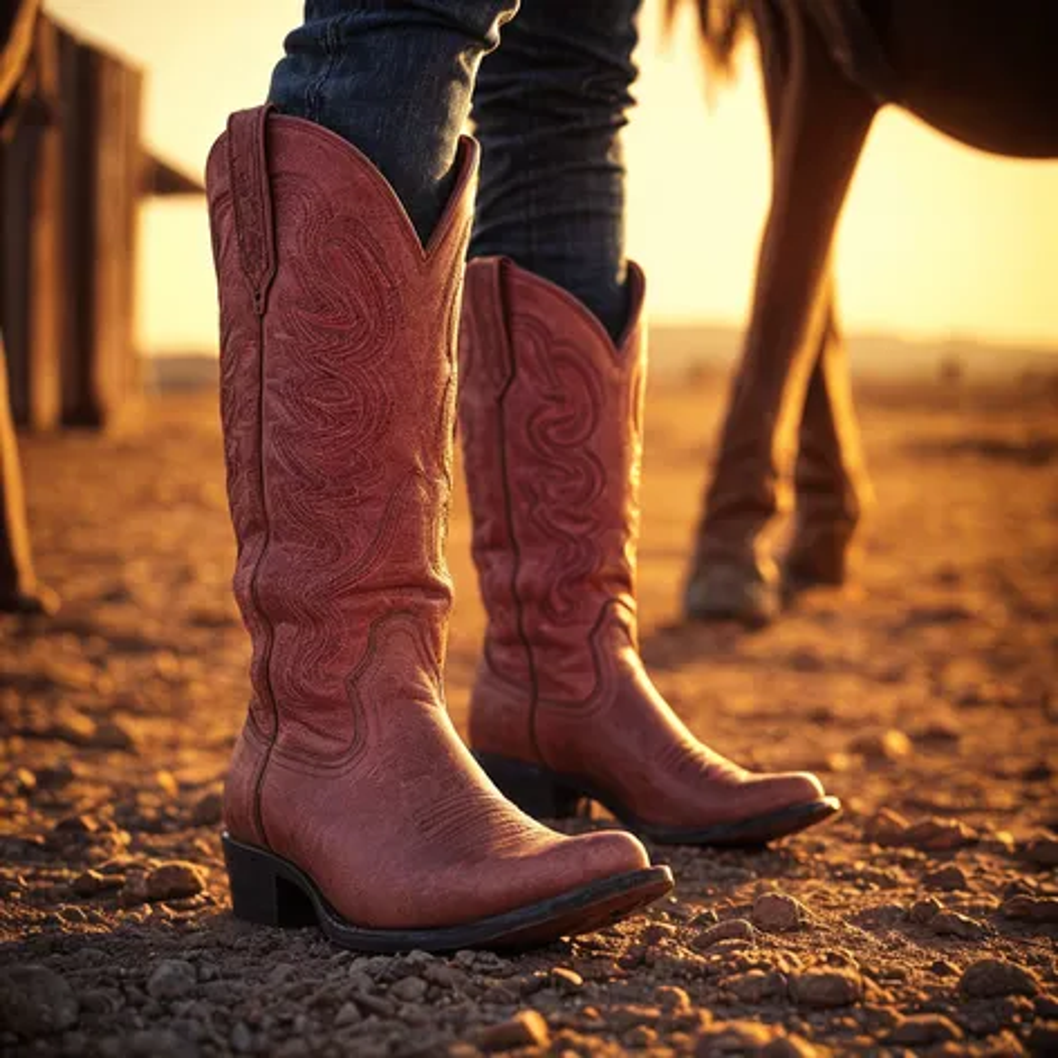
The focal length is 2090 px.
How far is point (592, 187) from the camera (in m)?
1.335
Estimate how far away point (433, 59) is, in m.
1.098
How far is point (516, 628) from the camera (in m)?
1.361
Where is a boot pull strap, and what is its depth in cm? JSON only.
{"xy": [252, 200], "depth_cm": 113.0}
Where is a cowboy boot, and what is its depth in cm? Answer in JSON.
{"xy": [362, 572], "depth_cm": 114.4}
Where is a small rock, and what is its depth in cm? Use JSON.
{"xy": [924, 1029], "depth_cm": 100.6}
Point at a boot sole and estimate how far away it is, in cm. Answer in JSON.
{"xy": [509, 929], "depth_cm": 107.3}
